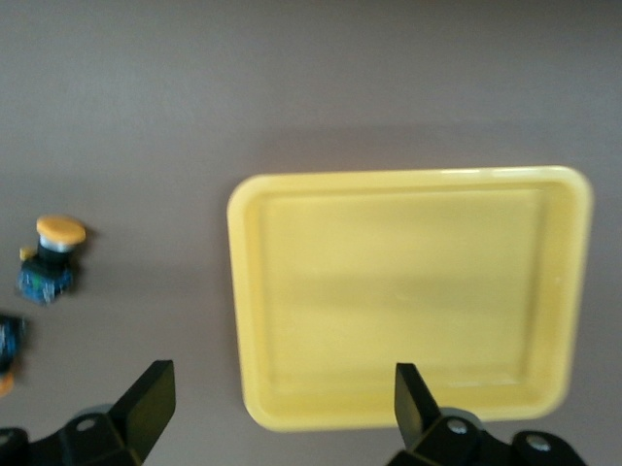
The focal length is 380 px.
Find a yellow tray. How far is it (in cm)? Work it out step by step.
Position in the image: (408, 291)
Opposite edges: (235, 304), (580, 294)
Size in pixels = sqrt((580 - 235)**2 + (304 - 294)**2) = 345 px
Actual size ~ 33.3 cm
Depth = focal length * actual size / size in pixels = 380 * 33.3 / 345 = 36.7 cm
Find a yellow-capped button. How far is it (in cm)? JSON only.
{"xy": [53, 258], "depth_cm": 35.3}
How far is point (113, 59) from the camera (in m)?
0.332
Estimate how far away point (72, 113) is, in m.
0.341
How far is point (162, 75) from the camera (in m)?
0.336
